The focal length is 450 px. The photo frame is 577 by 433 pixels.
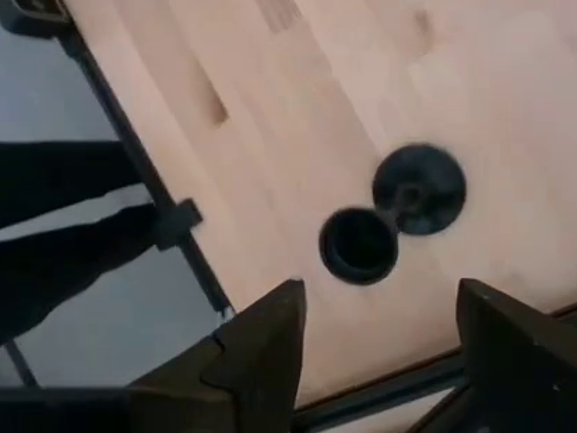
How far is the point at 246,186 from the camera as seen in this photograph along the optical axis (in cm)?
39.4

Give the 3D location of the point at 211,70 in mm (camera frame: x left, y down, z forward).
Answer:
(63, -122, 385)

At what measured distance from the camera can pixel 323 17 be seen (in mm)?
336

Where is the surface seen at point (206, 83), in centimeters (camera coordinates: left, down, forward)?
(6.8, -11.3, 39.0)

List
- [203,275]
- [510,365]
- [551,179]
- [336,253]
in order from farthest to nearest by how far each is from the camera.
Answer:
[203,275] → [551,179] → [336,253] → [510,365]

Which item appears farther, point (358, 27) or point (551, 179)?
point (358, 27)

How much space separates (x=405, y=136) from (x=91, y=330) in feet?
5.186

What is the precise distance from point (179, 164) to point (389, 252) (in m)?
0.285

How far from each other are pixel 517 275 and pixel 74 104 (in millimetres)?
1558

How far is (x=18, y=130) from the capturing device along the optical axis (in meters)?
1.686

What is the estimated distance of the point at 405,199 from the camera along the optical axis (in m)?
0.324

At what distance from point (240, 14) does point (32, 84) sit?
4.975ft

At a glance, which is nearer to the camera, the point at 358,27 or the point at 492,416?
the point at 492,416

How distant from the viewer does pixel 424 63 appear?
0.312 m

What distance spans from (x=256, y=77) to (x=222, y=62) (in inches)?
1.31

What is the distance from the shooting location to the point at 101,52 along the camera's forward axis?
0.429 metres

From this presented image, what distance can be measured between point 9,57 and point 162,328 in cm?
106.0

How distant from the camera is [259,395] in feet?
0.228

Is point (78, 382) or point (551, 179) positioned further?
point (78, 382)

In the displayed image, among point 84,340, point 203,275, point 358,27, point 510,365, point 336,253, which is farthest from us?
point 84,340

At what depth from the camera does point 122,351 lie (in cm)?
159.1

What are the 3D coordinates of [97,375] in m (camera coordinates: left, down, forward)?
(0.669, 0.560, 1.660)

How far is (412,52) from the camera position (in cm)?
31.4
